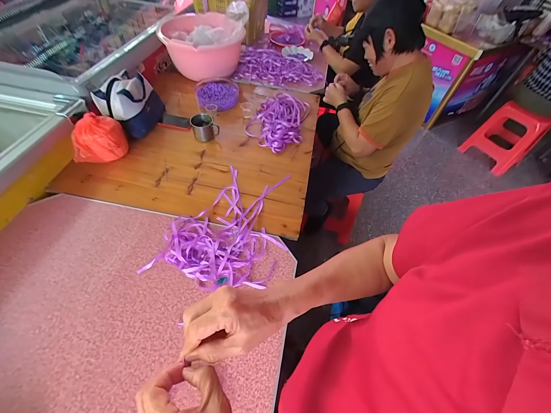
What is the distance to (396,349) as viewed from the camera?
21.5 cm

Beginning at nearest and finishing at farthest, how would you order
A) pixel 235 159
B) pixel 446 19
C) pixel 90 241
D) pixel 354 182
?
pixel 90 241, pixel 235 159, pixel 354 182, pixel 446 19

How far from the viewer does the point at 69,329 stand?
57.5 cm

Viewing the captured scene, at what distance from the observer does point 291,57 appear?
1402 mm

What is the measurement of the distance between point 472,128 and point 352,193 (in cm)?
161.3

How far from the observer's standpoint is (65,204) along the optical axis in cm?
77.4

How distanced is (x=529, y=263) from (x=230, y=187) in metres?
0.753

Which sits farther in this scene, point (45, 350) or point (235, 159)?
point (235, 159)

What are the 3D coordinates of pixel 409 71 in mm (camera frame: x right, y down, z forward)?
(458, -460, 853)

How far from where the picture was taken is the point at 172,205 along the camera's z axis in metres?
0.807

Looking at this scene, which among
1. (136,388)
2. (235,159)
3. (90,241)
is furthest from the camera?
(235,159)

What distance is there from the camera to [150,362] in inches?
21.72

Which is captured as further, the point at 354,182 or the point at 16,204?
the point at 354,182

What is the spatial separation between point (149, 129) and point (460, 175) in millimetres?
2006

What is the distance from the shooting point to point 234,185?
0.856 metres

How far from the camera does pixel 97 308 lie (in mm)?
606

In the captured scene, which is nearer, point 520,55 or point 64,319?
point 64,319

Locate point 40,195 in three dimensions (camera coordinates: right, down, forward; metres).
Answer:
(-0.734, -0.034, 0.779)

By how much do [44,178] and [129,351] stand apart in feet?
2.016

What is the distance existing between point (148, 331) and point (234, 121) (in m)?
0.819

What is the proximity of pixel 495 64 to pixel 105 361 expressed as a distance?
2467 millimetres

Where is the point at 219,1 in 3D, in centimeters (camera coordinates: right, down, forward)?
(-30.9, -114.0, 138.8)

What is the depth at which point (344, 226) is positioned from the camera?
1.494 m
